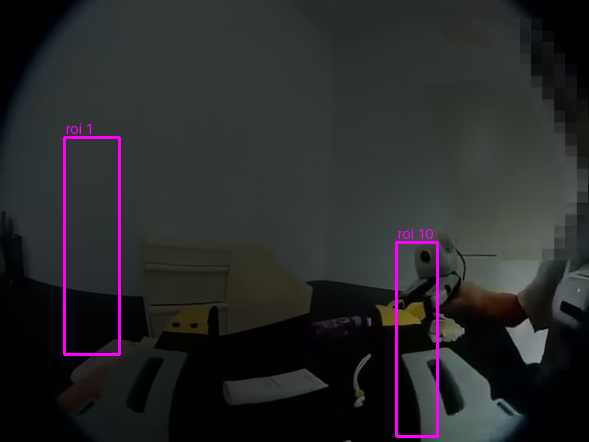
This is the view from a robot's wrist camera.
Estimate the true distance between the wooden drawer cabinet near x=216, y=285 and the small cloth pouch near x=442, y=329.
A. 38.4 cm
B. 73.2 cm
A
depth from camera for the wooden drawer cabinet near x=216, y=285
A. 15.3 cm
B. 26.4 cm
B
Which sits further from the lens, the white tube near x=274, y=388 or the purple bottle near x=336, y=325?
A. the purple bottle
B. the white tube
A
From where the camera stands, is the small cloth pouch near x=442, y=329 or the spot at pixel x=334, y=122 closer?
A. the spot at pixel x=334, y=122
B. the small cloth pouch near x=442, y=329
B
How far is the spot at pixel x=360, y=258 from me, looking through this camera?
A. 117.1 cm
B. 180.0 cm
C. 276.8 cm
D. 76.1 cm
D
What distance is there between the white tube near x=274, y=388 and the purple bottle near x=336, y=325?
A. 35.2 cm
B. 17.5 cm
B
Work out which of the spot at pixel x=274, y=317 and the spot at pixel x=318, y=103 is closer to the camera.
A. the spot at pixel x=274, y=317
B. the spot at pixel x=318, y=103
A
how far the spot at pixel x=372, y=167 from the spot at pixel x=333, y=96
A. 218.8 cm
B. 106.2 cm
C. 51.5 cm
C
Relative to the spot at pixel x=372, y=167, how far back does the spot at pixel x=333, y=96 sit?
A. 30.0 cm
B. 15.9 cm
B
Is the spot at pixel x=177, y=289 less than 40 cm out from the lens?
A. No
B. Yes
B
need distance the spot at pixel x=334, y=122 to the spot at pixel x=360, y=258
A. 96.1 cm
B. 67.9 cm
B
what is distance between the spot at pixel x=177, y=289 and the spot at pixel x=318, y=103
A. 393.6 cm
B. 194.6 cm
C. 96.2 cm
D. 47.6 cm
C
